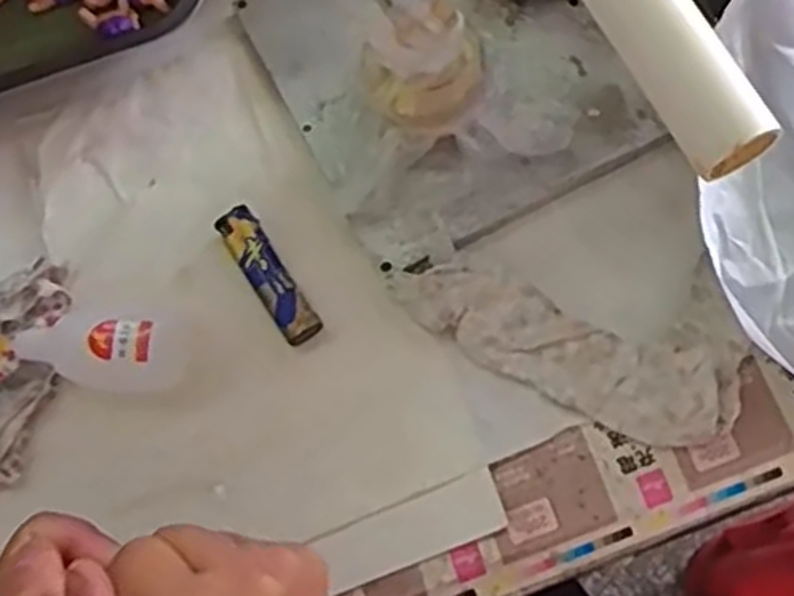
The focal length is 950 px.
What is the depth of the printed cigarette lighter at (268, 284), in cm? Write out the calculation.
Edge pixels: (228, 211), (309, 340)
True size: about 8.0 cm
Size in pixels = sqrt((309 - 228)^2 + (340 - 211)^2) = 152 px
Depth = focal length * true size / size in pixels = 950 * 8.0 / 152 = 50.0 cm
